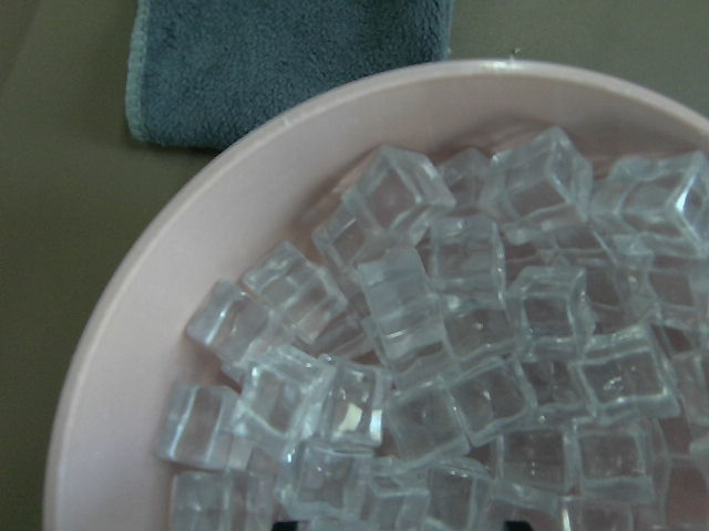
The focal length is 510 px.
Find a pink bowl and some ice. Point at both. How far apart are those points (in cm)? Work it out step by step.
Pink bowl: at (242, 205), depth ≈ 13.1 cm
Ice: at (535, 194), depth ≈ 14.9 cm
Gap across the image ≈ 8.2 cm
Depth gap = 14.9 - 13.1 = 1.8 cm
Total distance = √(gap across the image² + depth gap²) = √(8.2² + 1.8²) = 8.4 cm
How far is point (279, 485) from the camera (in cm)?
16.1
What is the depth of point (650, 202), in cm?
13.7
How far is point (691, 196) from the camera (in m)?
0.13
